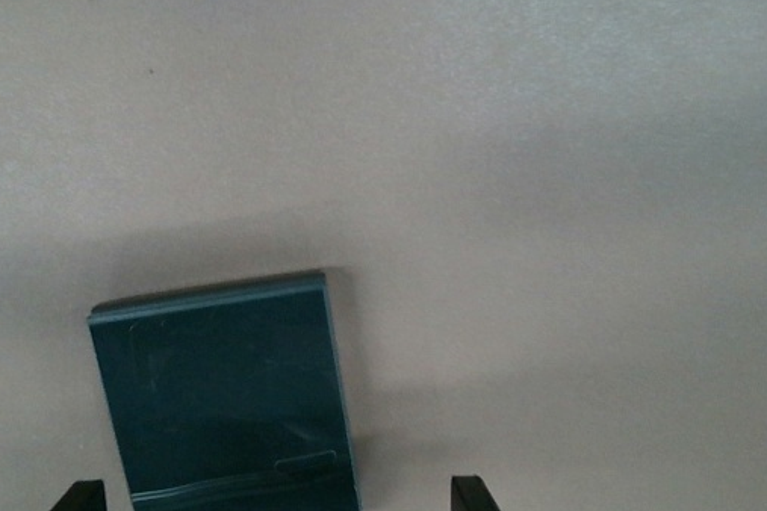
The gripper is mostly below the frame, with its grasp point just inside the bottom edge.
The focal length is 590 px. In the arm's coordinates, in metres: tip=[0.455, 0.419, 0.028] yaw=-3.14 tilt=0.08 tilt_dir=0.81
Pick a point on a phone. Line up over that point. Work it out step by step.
Phone: pixel (232, 411)
Where the gripper would land: (283, 472)
Offset right in the picture: about -0.014 m
Offset up in the picture: about 0.020 m
Picture right, in the arm's axes = (cos(yaw), sin(yaw)) = (cos(-3.14), sin(-3.14)) = (-1.000, -0.002)
Picture up, in the arm's axes = (-sin(yaw), cos(yaw)) = (0.002, -1.000)
Move = offset right * picture right + offset up * picture up = -0.014 * (-1.000, -0.002) + 0.020 * (0.002, -1.000) = (0.014, -0.020) m
New position = tip + move = (0.455, 0.419) + (0.014, -0.020) = (0.469, 0.399) m
Length of the move = sqrt(0.014^2 + (-0.020)^2) = 0.024 m
Lined up to begin with (within 0.02 m)? 0.024 >= 0.02, so no
